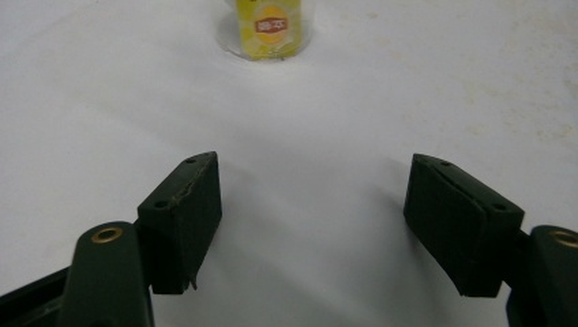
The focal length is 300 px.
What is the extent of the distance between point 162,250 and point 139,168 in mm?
60

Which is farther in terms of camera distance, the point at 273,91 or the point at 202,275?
the point at 273,91

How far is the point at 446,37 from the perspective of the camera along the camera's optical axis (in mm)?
151

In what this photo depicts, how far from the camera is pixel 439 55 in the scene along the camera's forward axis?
5.67 inches

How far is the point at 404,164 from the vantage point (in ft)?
0.376

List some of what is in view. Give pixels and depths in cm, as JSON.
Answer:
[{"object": "yellow-tagged tea bag", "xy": [269, 26], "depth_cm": 13.1}]

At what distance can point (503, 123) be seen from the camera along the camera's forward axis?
0.125 m

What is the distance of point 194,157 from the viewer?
8.6cm

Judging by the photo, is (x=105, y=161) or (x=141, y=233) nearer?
(x=141, y=233)

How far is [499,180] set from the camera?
0.366 ft

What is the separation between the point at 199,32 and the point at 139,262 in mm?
131

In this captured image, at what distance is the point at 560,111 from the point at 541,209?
0.053 metres

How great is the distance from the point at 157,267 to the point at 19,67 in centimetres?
13.8

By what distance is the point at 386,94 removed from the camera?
131 mm

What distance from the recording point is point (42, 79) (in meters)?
0.133

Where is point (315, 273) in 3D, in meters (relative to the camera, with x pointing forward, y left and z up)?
(0.095, -0.009, -0.035)

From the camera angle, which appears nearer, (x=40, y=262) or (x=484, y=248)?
(x=484, y=248)

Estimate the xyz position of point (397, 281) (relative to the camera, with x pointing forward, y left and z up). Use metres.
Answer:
(0.094, -0.035, -0.038)
